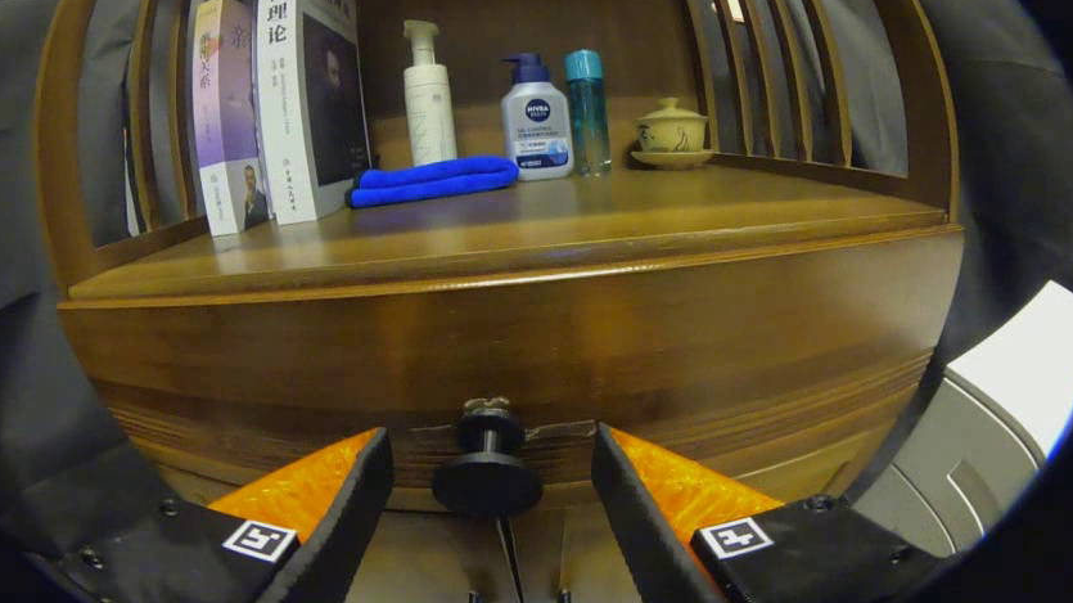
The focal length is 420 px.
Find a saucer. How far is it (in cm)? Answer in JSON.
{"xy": [672, 158], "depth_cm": 37.6}
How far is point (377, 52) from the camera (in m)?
0.434
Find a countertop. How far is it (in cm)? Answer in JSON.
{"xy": [566, 234], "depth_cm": 16.9}
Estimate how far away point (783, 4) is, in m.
0.222
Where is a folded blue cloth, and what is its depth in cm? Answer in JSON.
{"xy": [433, 180], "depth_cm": 32.5}
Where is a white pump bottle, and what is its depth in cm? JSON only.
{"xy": [428, 99], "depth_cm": 35.9}
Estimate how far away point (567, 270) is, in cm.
14.7
